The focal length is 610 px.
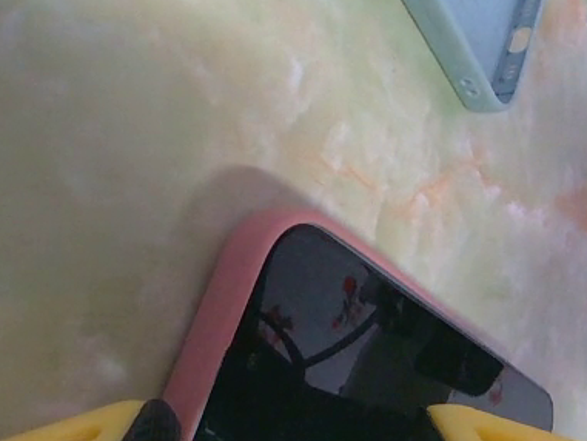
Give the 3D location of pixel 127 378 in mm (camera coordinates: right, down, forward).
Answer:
(-27, 26, 98)

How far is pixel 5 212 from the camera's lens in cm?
8.2

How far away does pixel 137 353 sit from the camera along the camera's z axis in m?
0.100

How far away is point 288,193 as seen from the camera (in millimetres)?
126

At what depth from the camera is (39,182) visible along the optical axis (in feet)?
0.282

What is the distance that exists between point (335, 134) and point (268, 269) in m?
0.042

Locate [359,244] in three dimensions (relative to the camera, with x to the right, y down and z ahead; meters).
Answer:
(0.015, 0.005, 0.141)

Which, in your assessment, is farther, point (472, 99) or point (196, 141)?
point (472, 99)

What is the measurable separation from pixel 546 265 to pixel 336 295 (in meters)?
0.152

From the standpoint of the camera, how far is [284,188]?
0.125 meters

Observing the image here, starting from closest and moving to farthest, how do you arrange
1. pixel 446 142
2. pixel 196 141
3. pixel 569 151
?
pixel 196 141, pixel 446 142, pixel 569 151

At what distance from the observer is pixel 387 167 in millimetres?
154

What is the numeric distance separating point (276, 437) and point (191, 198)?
4.6cm

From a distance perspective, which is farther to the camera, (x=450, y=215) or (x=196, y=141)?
(x=450, y=215)

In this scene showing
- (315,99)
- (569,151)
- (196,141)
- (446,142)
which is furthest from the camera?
(569,151)

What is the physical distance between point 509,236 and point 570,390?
103 mm

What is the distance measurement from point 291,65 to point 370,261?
0.145ft

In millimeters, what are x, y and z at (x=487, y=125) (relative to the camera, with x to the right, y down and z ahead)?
(63, -31, 197)

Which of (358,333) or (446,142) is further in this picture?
(446,142)

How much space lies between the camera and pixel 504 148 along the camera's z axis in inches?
8.17

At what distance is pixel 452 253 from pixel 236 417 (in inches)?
3.90

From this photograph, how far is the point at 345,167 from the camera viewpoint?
140mm

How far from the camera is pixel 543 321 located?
0.794 ft
